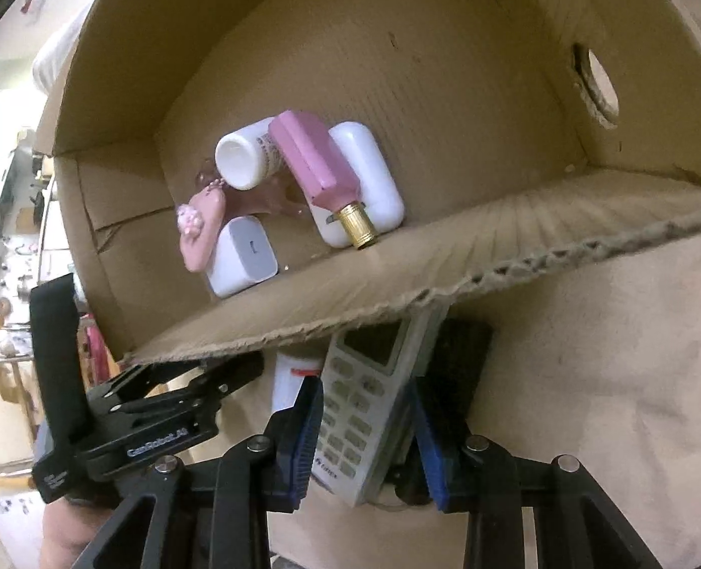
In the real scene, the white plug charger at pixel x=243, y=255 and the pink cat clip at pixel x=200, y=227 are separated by 3.0 centimeters, point to point.
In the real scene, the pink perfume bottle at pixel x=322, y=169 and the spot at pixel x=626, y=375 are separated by 12.6 centimeters, point to point.
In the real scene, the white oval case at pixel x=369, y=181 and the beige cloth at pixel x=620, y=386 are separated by 12.0 centimeters, point to point.
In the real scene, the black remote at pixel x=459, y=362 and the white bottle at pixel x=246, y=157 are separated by 10.9 centimeters, point to point.
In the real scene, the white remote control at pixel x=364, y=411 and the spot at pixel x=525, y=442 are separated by 6.6 centimeters, point to point.
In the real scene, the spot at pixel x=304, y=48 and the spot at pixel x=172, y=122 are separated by 13.6 centimeters, point to point.
